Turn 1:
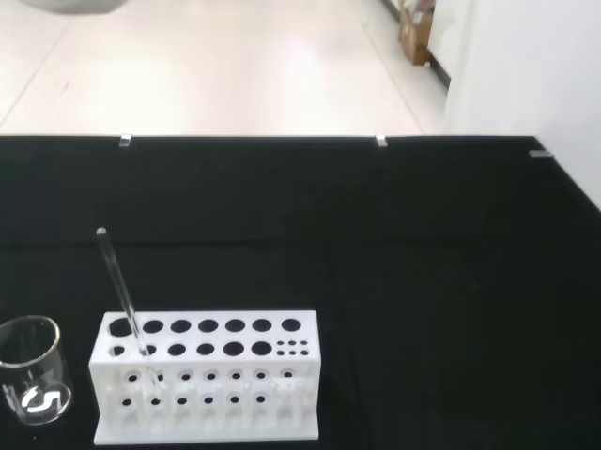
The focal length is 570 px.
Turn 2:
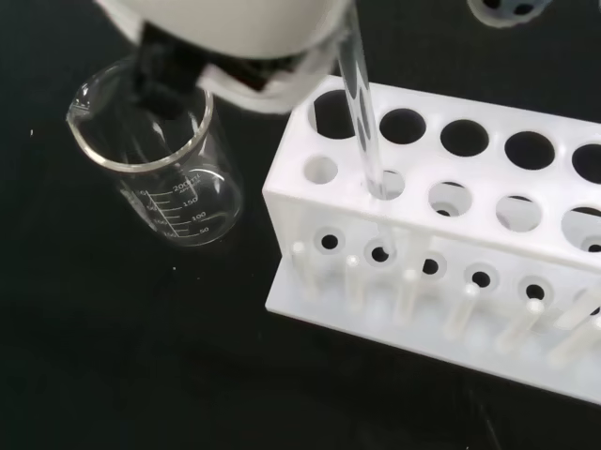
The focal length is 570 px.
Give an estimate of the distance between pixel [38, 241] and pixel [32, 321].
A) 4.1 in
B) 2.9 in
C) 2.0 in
C
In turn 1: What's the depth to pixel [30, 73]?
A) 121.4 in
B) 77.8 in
A
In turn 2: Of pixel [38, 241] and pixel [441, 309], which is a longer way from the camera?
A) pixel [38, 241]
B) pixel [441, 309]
A
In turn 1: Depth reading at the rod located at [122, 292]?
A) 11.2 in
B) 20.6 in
B
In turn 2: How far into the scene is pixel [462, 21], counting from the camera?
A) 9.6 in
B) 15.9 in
B
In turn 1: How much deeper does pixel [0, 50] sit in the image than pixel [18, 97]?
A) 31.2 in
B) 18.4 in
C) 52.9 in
B
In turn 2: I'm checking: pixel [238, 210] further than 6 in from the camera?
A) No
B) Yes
B
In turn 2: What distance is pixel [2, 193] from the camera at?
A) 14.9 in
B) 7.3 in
A
